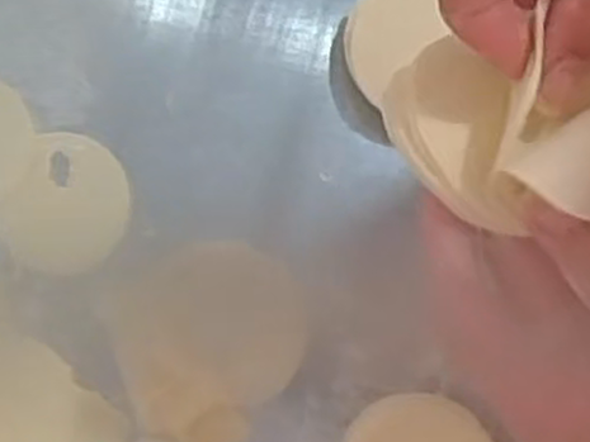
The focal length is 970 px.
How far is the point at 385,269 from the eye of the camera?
567 millimetres

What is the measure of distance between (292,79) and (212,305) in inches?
5.84

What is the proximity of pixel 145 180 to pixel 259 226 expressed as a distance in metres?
0.075

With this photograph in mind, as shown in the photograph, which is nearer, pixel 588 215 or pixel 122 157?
pixel 588 215

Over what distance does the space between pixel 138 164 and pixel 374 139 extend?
5.61 inches

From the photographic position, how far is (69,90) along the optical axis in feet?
1.956

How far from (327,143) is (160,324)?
0.147 metres

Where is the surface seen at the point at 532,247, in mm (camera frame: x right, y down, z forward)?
(71, 8, 294)

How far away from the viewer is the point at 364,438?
55.3 cm

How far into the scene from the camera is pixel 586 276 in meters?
0.282

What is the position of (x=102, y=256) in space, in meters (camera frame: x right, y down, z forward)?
(-0.114, 0.021, 0.573)

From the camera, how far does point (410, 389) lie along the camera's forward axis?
1.834ft

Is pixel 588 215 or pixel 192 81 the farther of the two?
pixel 192 81

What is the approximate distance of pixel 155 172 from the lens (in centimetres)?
58.5

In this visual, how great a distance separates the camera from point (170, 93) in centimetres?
59.6

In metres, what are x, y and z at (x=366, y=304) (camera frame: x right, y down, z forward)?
(0.041, 0.049, 0.566)

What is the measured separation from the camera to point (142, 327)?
22.16 inches

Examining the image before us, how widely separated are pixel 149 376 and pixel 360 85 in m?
0.212

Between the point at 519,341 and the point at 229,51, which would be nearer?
the point at 519,341

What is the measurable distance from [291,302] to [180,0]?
7.91 inches

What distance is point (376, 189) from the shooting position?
57.6cm
